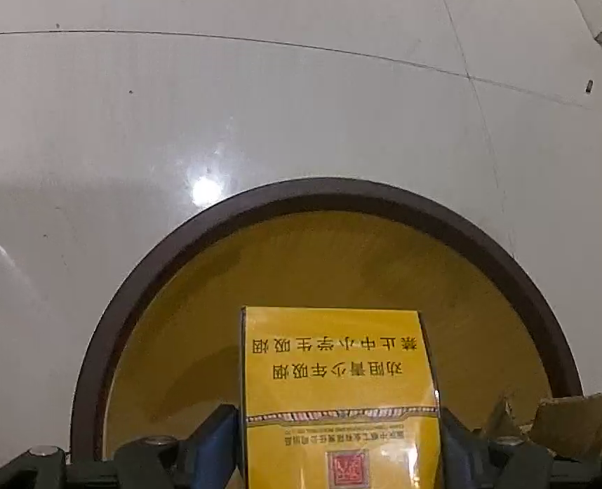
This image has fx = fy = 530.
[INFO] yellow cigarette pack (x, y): (x=339, y=437)
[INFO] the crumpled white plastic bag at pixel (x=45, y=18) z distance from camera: No crumpled white plastic bag in view
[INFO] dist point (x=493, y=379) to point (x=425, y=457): 7.8 inches
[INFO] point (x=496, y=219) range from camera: 24.5 inches
